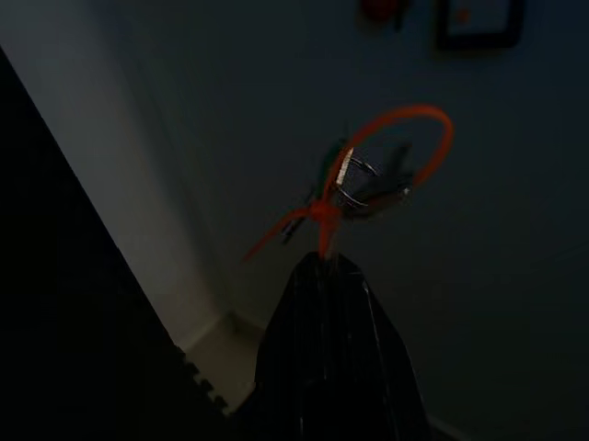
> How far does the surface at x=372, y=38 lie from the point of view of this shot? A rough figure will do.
15 in
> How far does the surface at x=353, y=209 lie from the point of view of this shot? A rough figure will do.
4 in
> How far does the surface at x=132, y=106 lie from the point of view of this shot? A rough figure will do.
31 in
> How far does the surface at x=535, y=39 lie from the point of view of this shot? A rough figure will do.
12 in
